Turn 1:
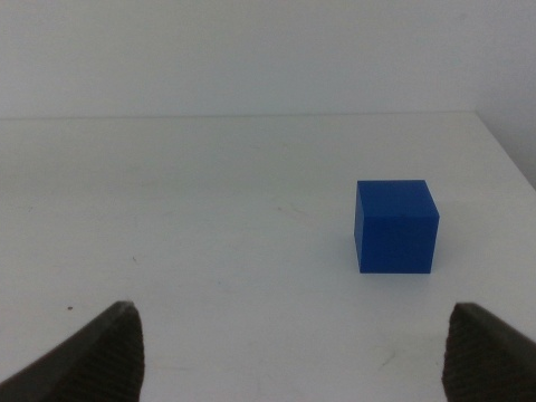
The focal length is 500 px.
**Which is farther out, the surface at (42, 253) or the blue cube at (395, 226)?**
the surface at (42, 253)

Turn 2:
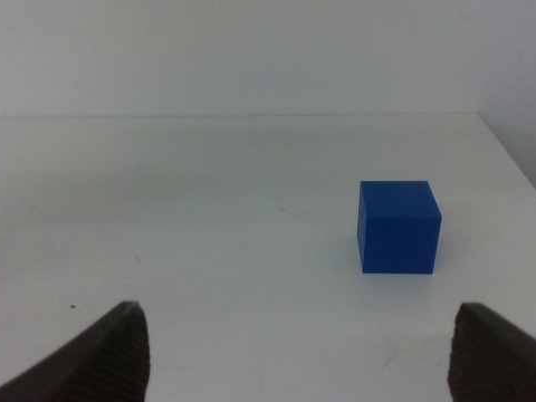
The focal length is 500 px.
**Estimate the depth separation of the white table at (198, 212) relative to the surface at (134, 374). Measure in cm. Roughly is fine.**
35 centimeters

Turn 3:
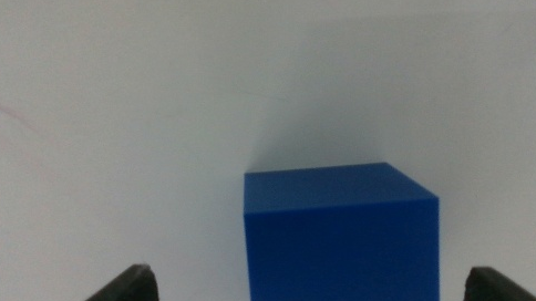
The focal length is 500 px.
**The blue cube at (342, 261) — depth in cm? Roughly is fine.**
13 centimeters

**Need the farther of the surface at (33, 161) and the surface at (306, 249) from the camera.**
the surface at (33, 161)

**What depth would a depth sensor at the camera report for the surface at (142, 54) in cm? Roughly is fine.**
16 centimeters

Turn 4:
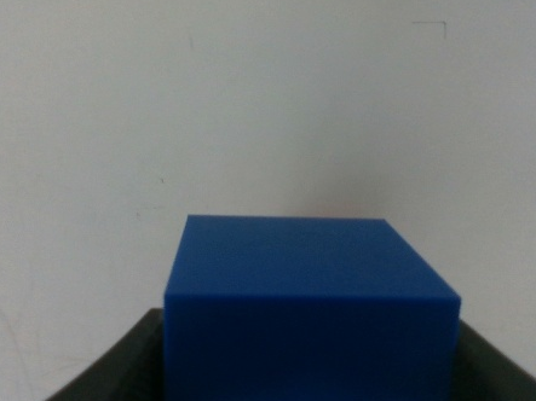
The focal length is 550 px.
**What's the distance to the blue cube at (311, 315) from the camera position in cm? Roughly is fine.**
11 centimeters

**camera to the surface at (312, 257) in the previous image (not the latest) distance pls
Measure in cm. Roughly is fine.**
13 centimeters

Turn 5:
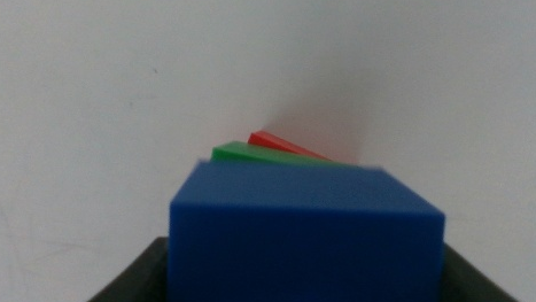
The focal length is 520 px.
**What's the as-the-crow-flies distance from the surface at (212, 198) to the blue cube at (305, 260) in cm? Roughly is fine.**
2 centimeters

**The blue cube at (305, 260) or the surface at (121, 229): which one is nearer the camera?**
the blue cube at (305, 260)

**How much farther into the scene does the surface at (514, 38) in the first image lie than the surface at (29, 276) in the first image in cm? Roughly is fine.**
19 centimeters

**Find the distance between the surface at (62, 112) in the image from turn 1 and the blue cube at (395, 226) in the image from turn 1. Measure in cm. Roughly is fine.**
48 centimeters

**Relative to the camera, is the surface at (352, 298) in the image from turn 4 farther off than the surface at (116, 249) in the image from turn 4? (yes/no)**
no

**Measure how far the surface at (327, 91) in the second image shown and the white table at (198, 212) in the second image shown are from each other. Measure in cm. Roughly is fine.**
26 centimeters

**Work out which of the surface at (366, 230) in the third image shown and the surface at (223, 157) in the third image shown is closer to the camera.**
the surface at (366, 230) in the third image shown

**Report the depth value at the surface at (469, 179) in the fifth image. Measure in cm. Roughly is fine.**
24 centimeters

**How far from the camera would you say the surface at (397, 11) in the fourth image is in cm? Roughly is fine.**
25 centimeters

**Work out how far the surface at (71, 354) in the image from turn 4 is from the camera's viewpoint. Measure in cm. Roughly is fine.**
26 centimeters

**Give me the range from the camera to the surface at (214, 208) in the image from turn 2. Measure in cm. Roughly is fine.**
46 centimeters

